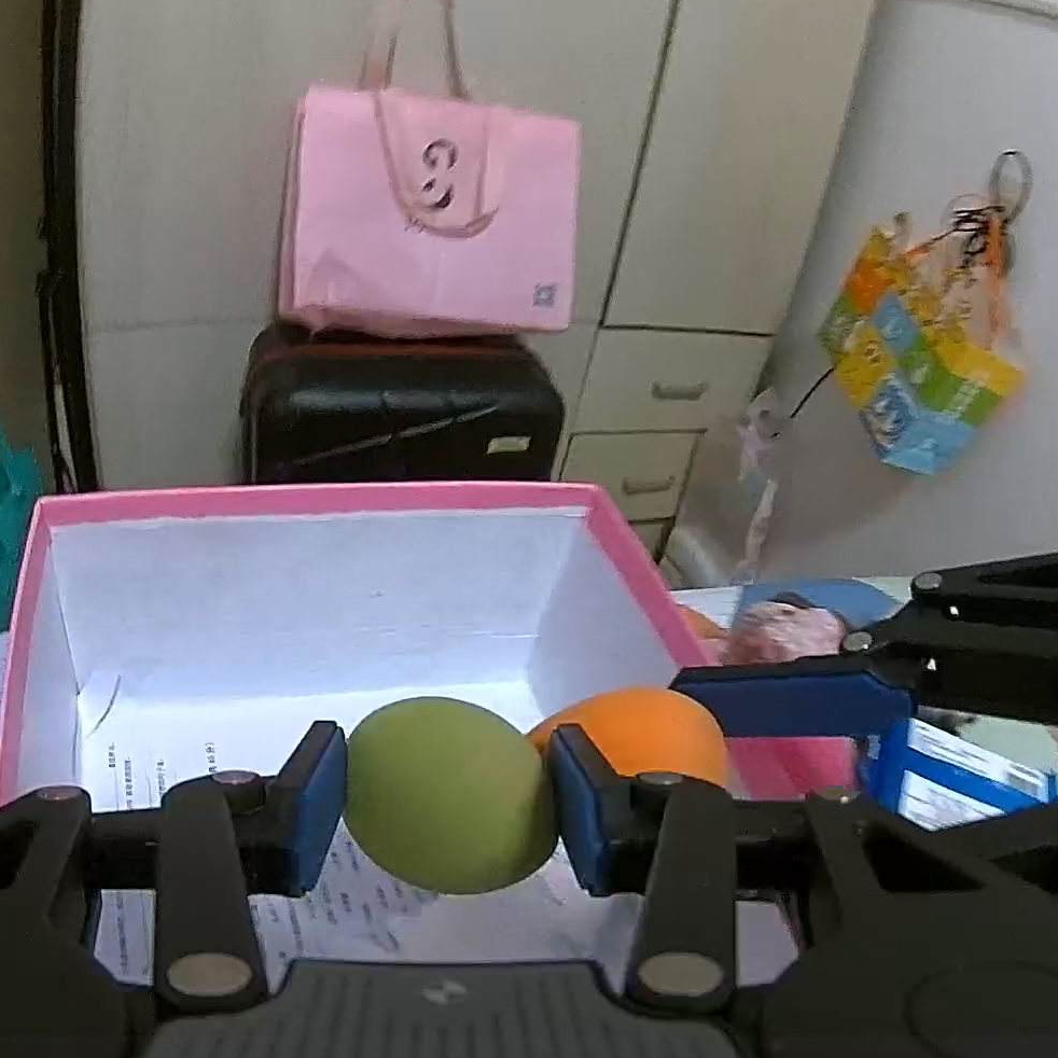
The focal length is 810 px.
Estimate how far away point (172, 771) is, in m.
0.293
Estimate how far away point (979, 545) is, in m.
0.847
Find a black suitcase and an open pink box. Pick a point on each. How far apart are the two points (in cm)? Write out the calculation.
Black suitcase: at (404, 405), depth ≈ 83.9 cm
Open pink box: at (321, 502), depth ≈ 27.3 cm
Gap across the image ≈ 13.8 cm
Depth gap = 83.9 - 27.3 = 56.6 cm
Distance = √(gap across the image² + depth gap²) = √(13.8² + 56.6²) = 58.3 cm
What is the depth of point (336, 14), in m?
0.733
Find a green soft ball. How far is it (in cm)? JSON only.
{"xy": [447, 794], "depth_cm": 14.8}
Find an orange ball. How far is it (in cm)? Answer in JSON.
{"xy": [645, 736], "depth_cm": 15.7}
